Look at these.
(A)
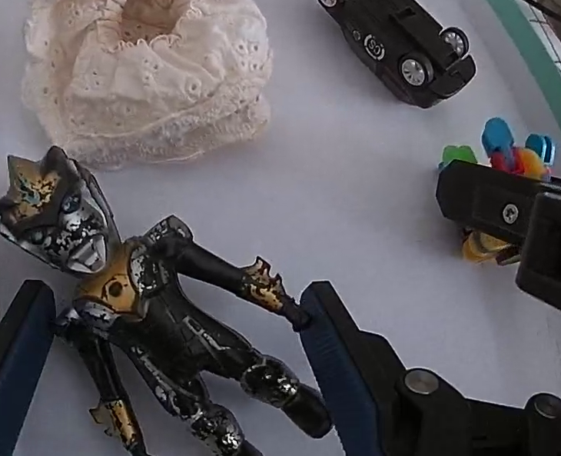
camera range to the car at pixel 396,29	161mm
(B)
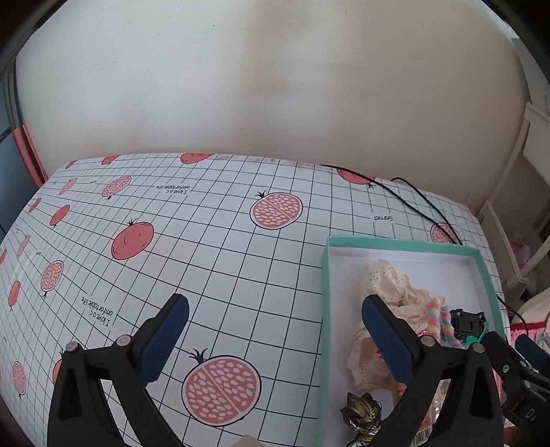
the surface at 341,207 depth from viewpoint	273mm
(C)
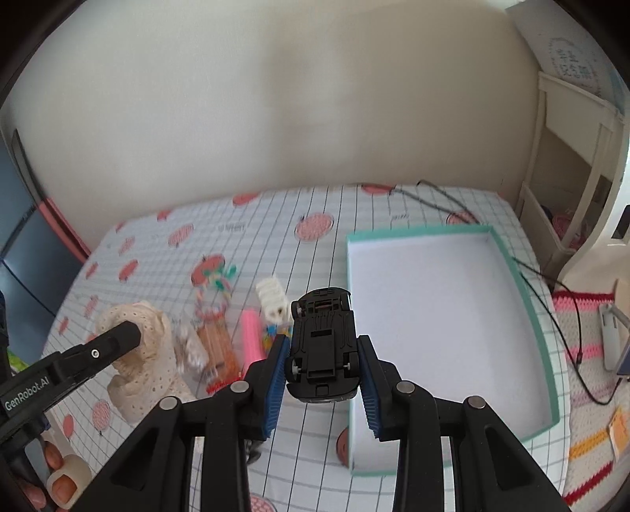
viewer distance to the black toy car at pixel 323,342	114mm
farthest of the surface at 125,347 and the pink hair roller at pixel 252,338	the pink hair roller at pixel 252,338
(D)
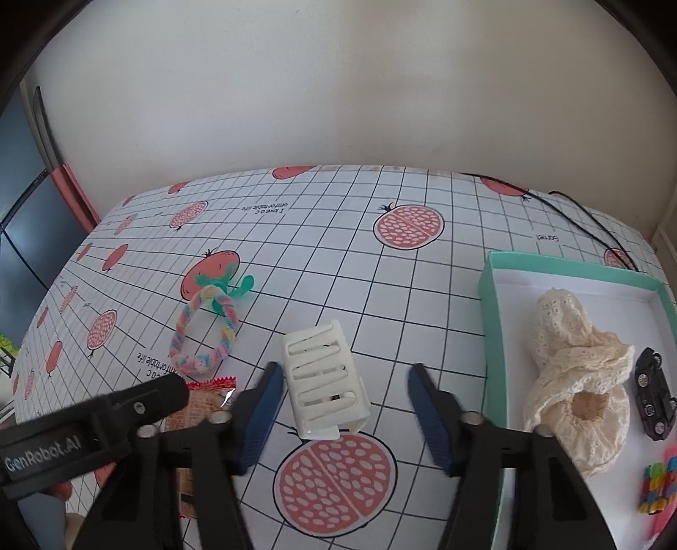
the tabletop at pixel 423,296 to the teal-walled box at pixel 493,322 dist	57mm
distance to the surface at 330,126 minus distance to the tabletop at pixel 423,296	167mm
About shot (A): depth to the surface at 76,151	128mm
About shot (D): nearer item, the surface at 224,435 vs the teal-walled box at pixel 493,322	the surface at 224,435
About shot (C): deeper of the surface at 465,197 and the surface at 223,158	the surface at 223,158
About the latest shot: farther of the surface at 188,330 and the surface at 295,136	the surface at 295,136
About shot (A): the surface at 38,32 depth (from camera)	123mm
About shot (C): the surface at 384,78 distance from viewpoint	317mm
